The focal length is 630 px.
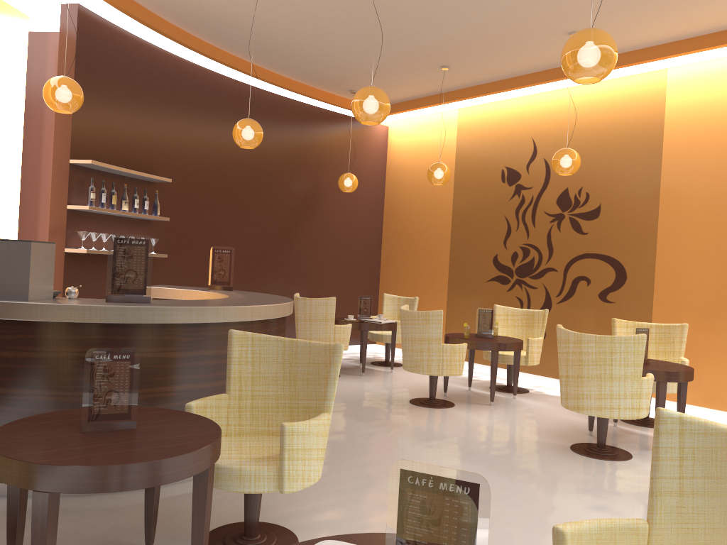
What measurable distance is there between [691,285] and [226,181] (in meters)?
5.79

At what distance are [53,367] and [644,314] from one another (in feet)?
20.6

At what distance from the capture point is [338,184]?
368 inches

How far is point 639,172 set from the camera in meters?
7.41

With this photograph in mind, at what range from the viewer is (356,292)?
10346 millimetres

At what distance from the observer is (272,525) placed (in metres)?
3.32

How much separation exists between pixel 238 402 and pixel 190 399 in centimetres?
62

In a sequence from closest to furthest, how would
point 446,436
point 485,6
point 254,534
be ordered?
1. point 254,534
2. point 446,436
3. point 485,6

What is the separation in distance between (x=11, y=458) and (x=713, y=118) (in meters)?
7.22

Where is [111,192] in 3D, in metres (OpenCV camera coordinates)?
(-2.62, -0.83, 6.54)

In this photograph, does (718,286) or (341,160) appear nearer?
(718,286)

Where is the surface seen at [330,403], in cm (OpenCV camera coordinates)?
(-16, 64, 309)

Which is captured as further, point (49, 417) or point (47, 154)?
point (47, 154)

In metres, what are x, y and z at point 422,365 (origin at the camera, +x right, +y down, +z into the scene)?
(0.60, 0.93, 6.35)

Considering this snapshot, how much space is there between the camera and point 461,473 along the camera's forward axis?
4.04ft

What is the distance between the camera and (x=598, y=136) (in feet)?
25.6

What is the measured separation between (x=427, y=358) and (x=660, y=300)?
292 cm

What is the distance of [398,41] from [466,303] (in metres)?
3.88

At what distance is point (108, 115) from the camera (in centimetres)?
663

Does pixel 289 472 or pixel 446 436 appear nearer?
pixel 289 472

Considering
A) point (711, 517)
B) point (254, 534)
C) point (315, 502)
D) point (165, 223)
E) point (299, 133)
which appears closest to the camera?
point (711, 517)

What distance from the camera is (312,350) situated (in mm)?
3365

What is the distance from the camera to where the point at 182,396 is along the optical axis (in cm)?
383
